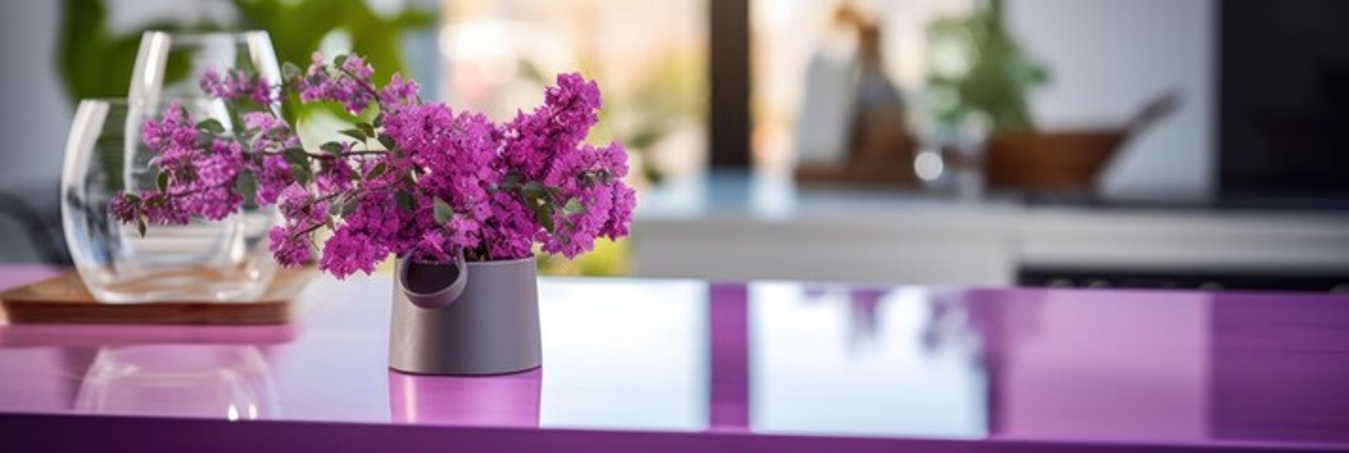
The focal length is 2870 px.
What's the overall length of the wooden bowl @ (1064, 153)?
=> Approx. 0.9 feet
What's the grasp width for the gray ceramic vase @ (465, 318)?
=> Approx. 0.3 feet
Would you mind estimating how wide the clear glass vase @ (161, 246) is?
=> Approx. 0.5 feet
